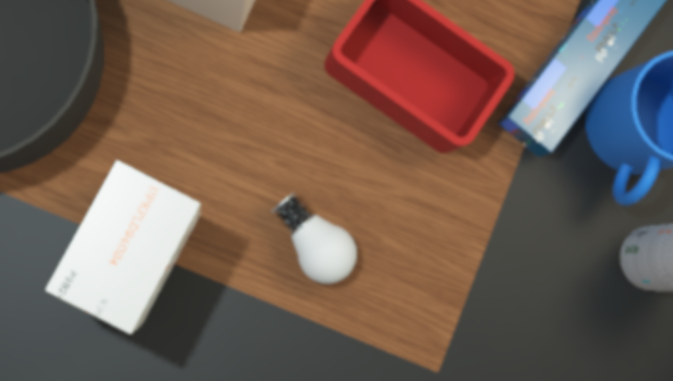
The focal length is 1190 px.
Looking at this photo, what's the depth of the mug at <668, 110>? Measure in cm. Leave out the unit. 101.0
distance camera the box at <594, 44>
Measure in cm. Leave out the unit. 97.0
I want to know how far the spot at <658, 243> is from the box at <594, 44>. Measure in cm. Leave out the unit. 17.3
